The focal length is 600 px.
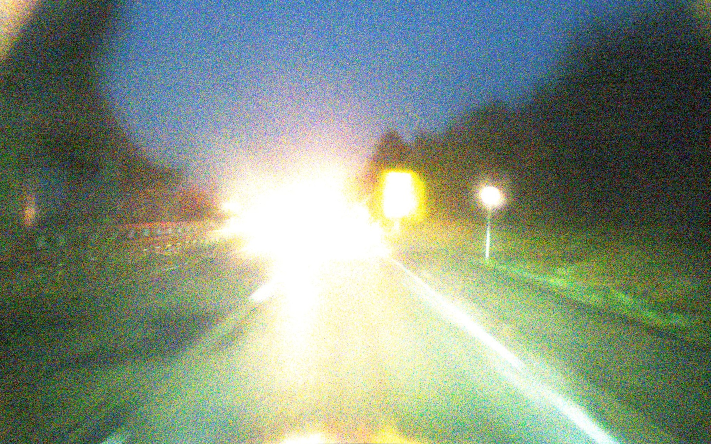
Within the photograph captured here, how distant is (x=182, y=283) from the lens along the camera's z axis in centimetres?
1383

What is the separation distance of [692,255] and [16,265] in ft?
42.9

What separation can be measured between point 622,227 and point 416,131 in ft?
124

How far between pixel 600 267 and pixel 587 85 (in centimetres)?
856

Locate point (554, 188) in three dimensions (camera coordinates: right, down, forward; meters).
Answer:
(8.49, -1.26, 26.22)

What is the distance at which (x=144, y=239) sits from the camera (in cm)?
1712

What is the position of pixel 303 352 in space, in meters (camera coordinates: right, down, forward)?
(-0.66, 1.46, 6.84)

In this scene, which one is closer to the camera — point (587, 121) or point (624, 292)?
point (624, 292)

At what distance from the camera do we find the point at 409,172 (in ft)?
185

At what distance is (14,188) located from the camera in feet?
36.4

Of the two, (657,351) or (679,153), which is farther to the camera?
(679,153)

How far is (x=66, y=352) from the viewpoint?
6817 millimetres

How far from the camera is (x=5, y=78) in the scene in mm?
11118

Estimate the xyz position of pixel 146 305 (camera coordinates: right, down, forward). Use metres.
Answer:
(-3.77, 1.45, 10.46)

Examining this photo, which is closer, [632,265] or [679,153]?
[632,265]

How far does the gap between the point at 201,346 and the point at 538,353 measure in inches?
155

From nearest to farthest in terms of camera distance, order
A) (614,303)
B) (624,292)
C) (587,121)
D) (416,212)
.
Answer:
(614,303), (624,292), (587,121), (416,212)

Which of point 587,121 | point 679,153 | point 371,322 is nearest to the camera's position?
point 371,322

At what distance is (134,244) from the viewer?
53.7 ft

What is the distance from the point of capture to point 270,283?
13.6 metres

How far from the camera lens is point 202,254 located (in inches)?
883

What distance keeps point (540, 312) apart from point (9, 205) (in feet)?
31.3

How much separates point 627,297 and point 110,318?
29.5 feet
